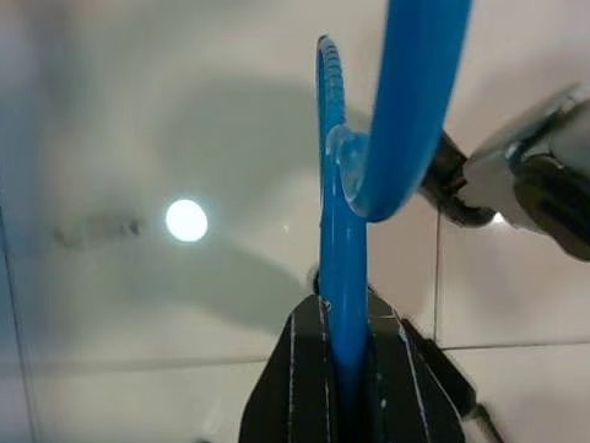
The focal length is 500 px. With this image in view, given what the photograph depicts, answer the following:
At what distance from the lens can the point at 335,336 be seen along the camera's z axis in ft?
0.261

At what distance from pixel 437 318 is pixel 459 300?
0.040 metres

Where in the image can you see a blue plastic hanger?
(339, 233)

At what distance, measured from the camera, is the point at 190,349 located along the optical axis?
0.688 metres

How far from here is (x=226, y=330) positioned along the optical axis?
67.9 centimetres

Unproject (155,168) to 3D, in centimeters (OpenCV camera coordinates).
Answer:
(-17.7, -6.6, 63.8)

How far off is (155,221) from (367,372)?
23.86 inches

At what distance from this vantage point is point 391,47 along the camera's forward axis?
0.061m

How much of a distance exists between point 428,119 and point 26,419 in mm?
860

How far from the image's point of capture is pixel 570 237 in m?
0.331

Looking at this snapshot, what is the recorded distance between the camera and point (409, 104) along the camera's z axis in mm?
63

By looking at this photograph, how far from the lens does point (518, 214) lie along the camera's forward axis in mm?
421

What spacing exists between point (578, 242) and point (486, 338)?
1.392ft

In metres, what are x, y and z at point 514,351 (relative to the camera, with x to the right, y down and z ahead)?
(0.325, 0.193, 0.725)

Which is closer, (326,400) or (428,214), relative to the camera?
(326,400)

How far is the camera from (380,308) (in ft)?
0.286

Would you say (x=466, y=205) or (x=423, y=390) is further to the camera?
(x=466, y=205)
